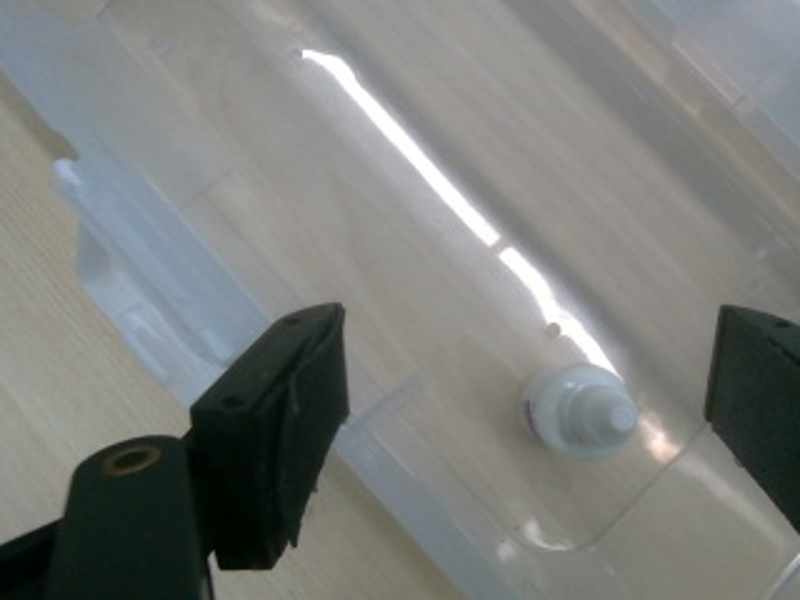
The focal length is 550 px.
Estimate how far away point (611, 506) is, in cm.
21.9
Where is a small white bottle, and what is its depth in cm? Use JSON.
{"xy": [578, 413], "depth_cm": 16.2}
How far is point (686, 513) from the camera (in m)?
0.221
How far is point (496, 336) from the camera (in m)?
0.226
